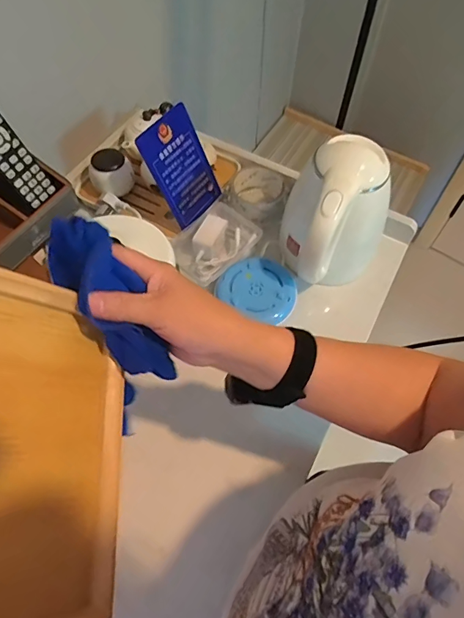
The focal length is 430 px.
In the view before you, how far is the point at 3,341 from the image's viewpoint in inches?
10.96

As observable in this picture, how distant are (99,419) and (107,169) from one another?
44.4 cm

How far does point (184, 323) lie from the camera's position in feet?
1.073

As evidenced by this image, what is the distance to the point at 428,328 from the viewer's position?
1.825 meters

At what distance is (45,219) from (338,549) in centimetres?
50.4

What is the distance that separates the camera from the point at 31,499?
277 millimetres

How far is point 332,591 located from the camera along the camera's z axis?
9.21 inches

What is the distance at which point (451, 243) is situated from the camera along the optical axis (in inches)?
61.42

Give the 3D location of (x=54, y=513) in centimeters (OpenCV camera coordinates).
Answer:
(-11.4, 13.3, 28.6)

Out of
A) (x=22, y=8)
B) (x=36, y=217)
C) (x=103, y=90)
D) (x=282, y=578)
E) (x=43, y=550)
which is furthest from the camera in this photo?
(x=103, y=90)

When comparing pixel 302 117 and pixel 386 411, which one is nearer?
pixel 386 411

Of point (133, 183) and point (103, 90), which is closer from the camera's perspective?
point (133, 183)

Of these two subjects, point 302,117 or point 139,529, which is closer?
point 139,529

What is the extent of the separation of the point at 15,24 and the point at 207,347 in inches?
29.02

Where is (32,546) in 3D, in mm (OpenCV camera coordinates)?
(-121, 145, 270)

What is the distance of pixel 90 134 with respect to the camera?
0.844 m

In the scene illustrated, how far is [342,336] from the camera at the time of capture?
0.843m

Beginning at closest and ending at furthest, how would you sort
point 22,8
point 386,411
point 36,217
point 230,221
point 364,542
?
point 364,542, point 386,411, point 36,217, point 230,221, point 22,8

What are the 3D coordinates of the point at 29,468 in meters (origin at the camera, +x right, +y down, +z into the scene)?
(-0.127, 0.101, 0.279)

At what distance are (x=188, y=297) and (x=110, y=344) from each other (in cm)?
6.8

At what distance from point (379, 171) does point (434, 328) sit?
4.888 feet

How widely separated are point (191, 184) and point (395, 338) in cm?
157.1

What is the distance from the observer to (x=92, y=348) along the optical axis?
336 millimetres
